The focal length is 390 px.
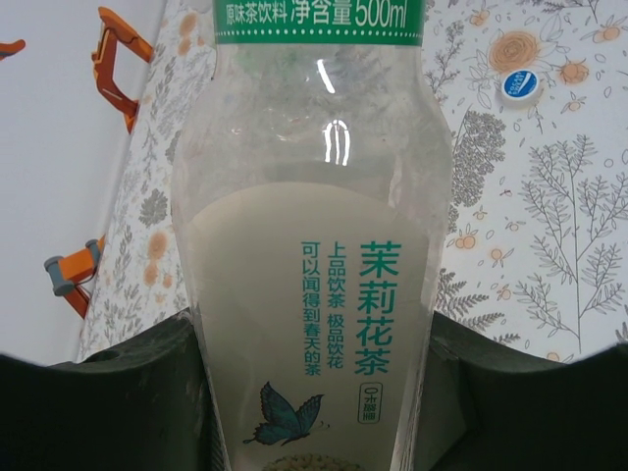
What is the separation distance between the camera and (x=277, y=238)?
70 mm

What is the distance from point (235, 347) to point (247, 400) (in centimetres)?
1.4

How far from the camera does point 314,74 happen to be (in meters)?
0.065

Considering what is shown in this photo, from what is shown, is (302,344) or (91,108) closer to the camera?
(302,344)

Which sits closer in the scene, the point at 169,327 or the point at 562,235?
the point at 169,327

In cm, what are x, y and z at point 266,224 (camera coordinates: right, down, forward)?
(-0.8, -0.2, 6.9)

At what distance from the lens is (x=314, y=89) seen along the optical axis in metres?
0.066

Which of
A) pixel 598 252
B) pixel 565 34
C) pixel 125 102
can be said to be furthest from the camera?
pixel 125 102

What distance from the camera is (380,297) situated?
0.073 meters

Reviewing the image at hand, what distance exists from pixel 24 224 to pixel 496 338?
627 millimetres

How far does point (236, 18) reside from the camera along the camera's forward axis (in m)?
0.066

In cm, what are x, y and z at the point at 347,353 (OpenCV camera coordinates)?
(0.8, 2.4, 7.7)

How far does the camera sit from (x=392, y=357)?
0.079 metres

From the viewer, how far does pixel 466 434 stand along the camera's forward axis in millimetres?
70

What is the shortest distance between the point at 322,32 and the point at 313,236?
0.111ft

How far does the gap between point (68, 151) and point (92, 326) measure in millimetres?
274

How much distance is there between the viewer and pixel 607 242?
0.285 metres
